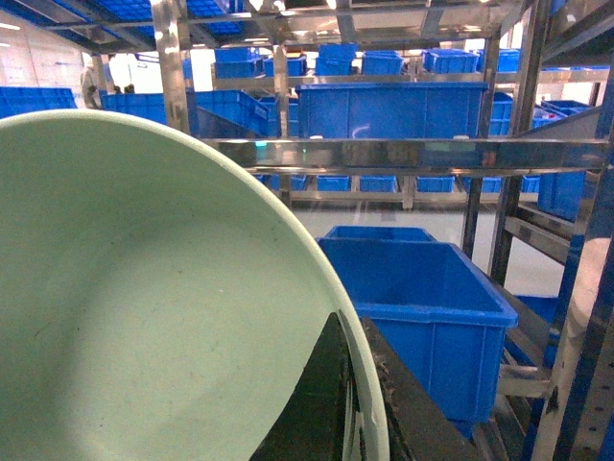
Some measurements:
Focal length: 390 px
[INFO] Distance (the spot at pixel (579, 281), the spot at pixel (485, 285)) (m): 0.143
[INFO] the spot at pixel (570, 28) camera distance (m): 0.942
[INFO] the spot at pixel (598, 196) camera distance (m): 0.579
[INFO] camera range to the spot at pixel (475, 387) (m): 0.538
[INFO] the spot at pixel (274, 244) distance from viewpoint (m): 0.097
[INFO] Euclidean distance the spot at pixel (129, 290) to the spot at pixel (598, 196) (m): 0.677
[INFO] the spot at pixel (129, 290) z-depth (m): 0.117
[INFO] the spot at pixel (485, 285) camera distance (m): 0.650
